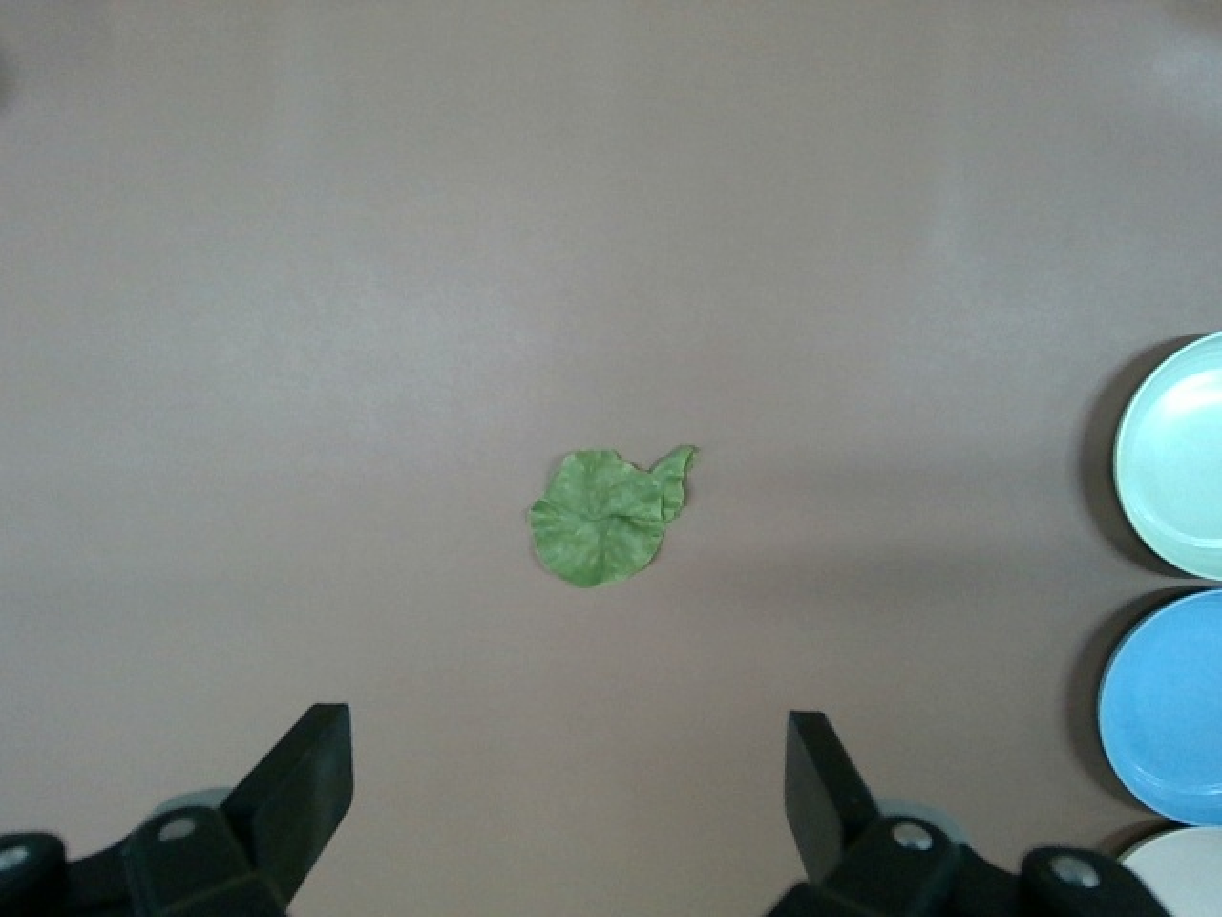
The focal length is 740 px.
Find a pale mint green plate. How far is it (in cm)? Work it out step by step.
Location: (1169, 438)
Edge pixels: (1168, 358), (1168, 560)
Size in pixels = 560 - 358 = 202 px
Real size ≈ 15.8 cm
Depth = focal length × real size / size in pixels = 740 × 15.8 / 202 = 57.9 cm
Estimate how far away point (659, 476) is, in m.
0.597
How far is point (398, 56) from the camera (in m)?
0.578
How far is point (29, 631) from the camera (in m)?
0.621
